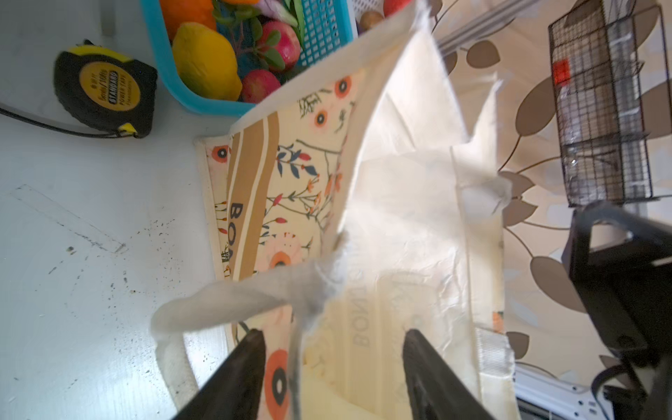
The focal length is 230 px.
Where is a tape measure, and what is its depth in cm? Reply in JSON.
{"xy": [103, 83], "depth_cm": 21.4}
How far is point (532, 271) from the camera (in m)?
0.647
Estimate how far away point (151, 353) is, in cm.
25.1
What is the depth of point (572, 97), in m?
0.482
